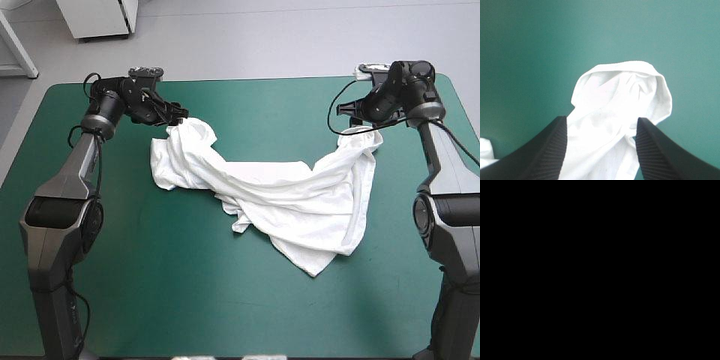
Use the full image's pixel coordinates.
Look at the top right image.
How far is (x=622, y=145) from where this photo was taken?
8.63 inches

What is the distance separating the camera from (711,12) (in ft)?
0.690

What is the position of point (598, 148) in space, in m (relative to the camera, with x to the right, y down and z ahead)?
(-0.001, 0.077, 0.216)

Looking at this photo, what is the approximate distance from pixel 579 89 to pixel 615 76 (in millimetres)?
46

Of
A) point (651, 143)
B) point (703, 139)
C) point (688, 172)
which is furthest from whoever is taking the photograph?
point (703, 139)

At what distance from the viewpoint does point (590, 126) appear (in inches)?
8.62

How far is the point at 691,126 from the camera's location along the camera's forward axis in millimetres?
212

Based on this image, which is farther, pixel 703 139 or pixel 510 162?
pixel 703 139

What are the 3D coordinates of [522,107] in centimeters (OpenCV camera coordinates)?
(-9.6, 3.3, 23.3)

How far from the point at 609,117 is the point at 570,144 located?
0.057 meters

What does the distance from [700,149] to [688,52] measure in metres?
0.110

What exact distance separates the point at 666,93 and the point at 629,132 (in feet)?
0.203

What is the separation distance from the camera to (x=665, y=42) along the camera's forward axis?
21.5 centimetres

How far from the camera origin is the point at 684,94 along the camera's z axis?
21.3 cm

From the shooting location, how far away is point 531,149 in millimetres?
80

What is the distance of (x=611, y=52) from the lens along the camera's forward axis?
8.75 inches

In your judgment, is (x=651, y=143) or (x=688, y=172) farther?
(x=651, y=143)
